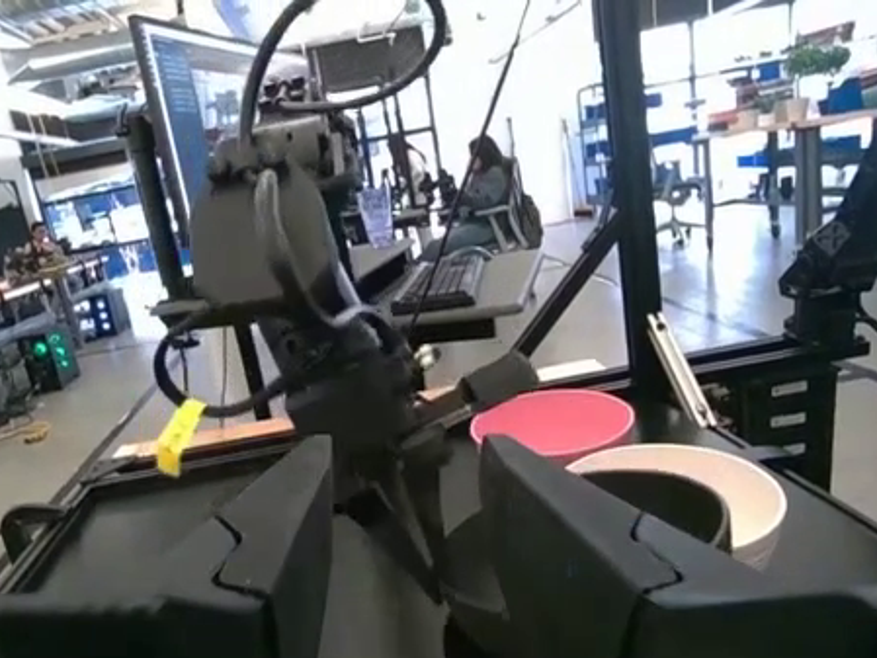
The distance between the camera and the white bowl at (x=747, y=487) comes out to 45.0 cm.
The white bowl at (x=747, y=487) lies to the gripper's right.
